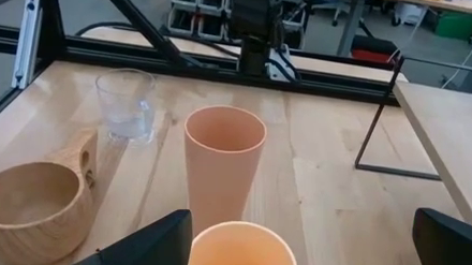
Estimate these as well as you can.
Q: From the wooden cup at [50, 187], is the gripper toward the left or right edge of the image?
A: right
Q: Looking at this image, would you say the handle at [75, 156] sits within 70 centimetres of the gripper's fingertips in a direct line?
A: Yes
